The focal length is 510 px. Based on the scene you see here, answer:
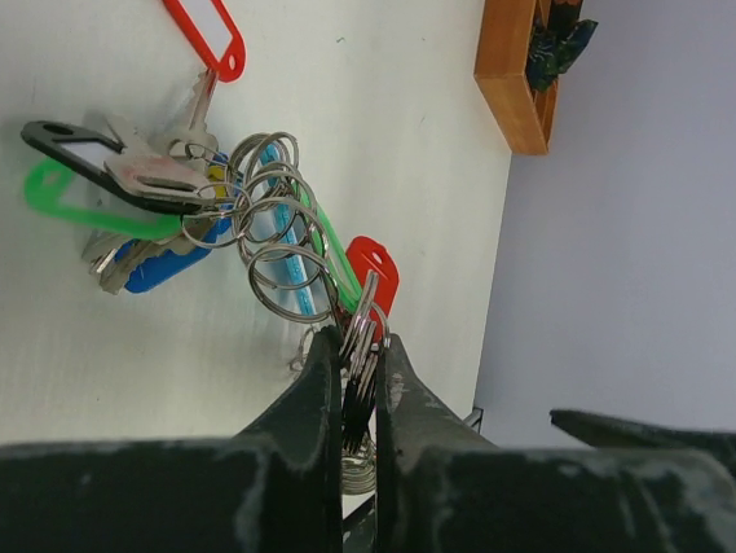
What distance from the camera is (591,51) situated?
2.381 ft

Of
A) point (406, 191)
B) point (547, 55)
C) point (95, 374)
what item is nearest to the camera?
point (95, 374)

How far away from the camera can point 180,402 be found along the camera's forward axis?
0.661 feet

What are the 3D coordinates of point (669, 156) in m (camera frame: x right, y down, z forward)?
(0.409, -0.163, 0.680)

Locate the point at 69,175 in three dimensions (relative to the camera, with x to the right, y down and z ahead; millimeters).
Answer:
(-88, -30, 147)

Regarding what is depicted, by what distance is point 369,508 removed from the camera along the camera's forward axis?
41.1cm

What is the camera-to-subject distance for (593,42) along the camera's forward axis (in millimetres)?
726

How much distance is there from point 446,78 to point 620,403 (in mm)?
513

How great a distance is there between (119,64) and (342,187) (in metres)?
0.153

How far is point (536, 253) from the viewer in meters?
0.746

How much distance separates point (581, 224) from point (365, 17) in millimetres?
533

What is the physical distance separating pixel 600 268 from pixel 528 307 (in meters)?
0.114

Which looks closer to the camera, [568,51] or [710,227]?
[568,51]

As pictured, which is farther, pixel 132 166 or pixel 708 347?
pixel 708 347

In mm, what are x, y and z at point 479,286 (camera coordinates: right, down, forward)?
(146, 14, 662)

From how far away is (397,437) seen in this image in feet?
0.252

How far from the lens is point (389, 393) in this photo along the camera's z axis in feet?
0.320

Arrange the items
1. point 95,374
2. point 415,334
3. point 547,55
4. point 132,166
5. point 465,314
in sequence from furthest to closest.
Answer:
point 465,314 → point 547,55 → point 415,334 → point 95,374 → point 132,166

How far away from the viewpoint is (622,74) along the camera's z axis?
0.708 metres

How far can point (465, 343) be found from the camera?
636mm

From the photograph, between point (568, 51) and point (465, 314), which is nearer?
point (568, 51)

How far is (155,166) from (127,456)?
132 mm

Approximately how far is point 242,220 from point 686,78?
0.747 meters
